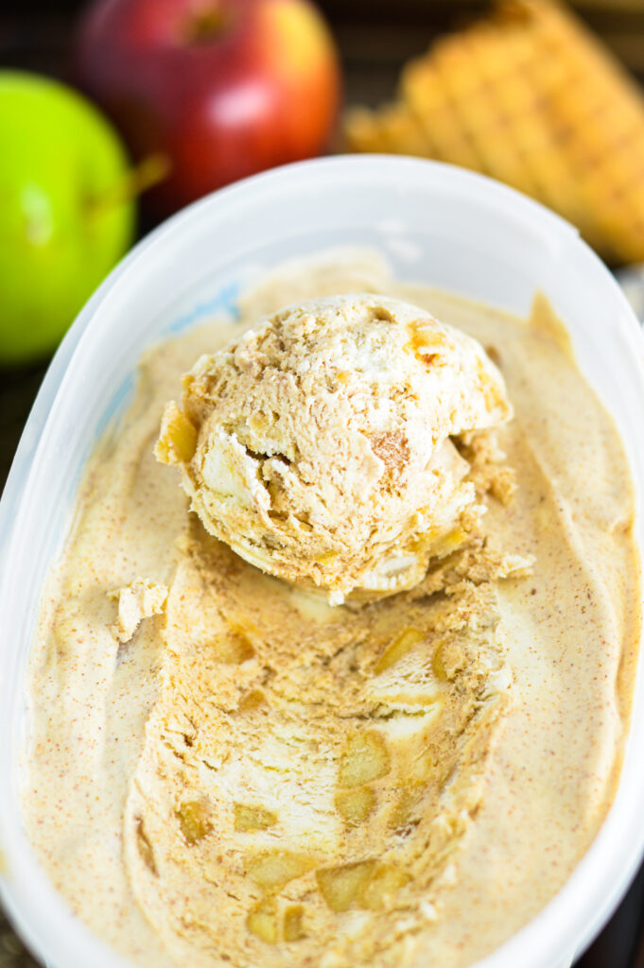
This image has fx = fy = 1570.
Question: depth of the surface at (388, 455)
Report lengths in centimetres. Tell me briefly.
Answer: Roughly 27.5 cm from the viewpoint.

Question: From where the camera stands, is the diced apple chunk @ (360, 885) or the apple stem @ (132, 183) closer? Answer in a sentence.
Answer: The diced apple chunk is nearer the lens.

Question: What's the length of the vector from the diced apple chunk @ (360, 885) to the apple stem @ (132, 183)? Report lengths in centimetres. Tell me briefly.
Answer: Approximately 19.2 cm.

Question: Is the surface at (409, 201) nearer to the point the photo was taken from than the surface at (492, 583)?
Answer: nope

